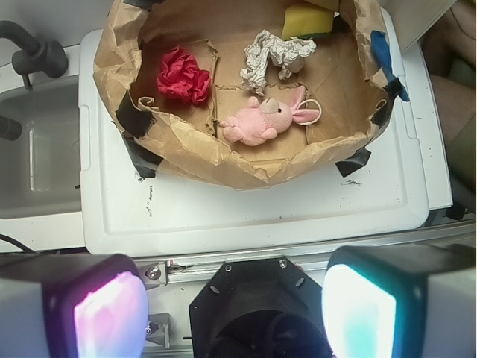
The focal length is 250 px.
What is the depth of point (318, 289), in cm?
26.7
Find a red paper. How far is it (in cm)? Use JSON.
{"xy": [183, 75], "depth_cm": 26.5}
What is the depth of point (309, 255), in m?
0.277
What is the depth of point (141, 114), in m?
0.167
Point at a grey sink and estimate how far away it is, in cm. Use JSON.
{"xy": [37, 160], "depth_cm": 34.3}
